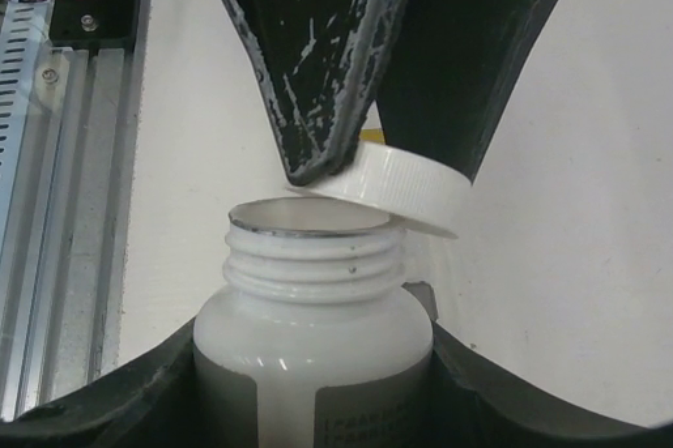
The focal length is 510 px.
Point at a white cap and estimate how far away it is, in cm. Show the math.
Location: (416, 188)
Edges: (374, 207), (393, 148)
Apparent size = sqrt((393 - 374)^2 + (207 - 148)^2) = 62 px
Actual size ≈ 1.1 cm
Distance from the camera = focal length * actual size / apparent size = 510 * 1.1 / 62 = 9.0 cm
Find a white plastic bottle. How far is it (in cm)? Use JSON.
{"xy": [314, 342], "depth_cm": 8.9}
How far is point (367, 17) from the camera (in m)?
0.083
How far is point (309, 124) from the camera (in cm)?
9.2
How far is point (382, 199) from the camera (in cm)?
9.4
